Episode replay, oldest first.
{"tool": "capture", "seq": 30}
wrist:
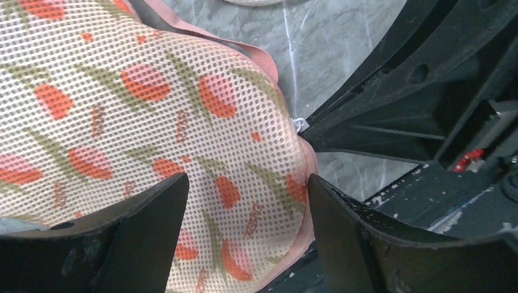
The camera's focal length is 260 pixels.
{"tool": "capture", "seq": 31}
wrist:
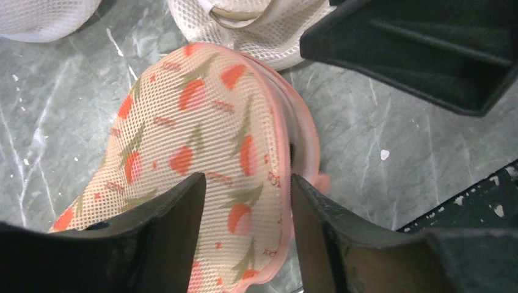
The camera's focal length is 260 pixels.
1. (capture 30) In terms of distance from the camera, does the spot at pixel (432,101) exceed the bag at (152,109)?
No
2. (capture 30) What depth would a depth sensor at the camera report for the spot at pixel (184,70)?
Roughly 0.154 m from the viewpoint.
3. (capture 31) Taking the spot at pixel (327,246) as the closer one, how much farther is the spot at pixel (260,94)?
The gap is 0.092 m.
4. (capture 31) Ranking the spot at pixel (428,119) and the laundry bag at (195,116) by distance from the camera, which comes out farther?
That would be the spot at pixel (428,119).
